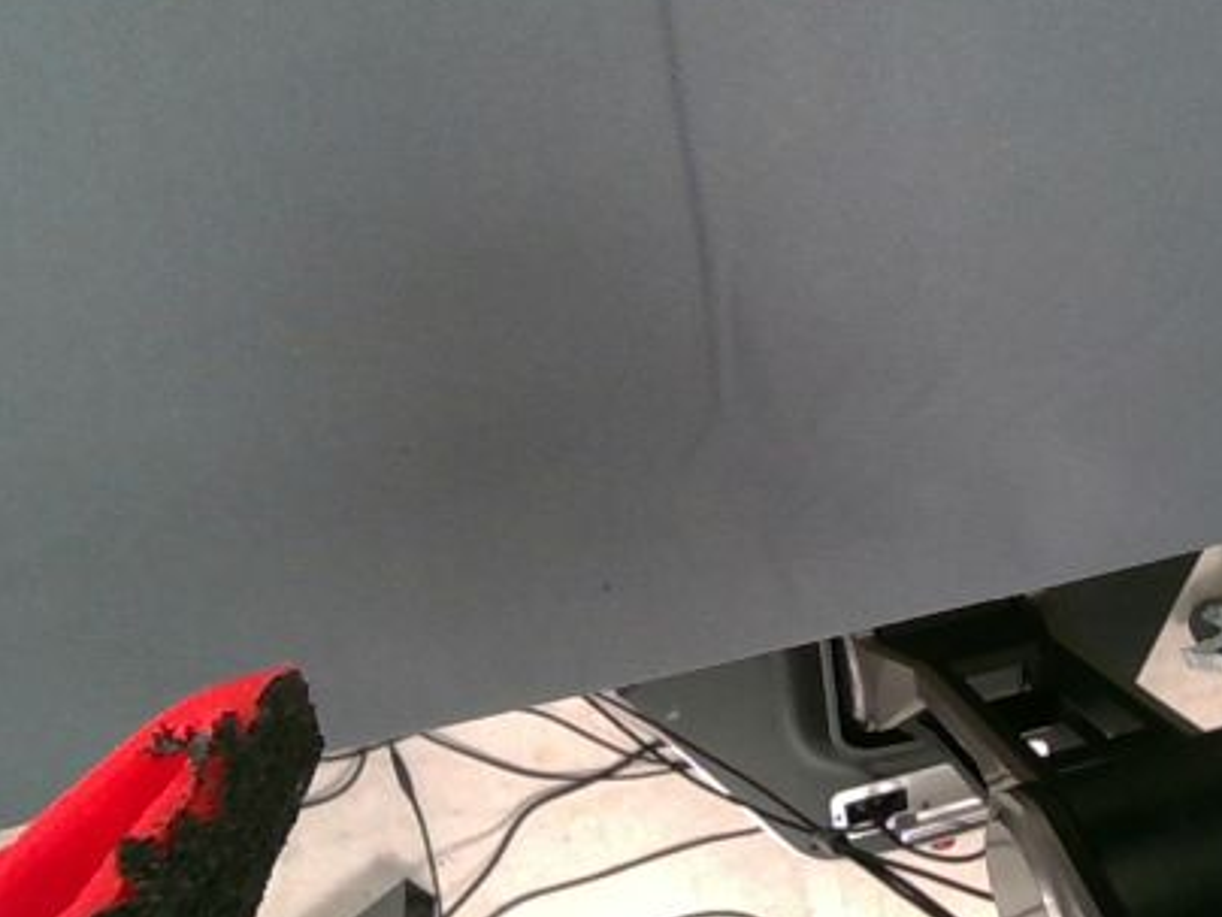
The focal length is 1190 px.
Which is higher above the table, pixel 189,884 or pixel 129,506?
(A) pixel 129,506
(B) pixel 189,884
(B)
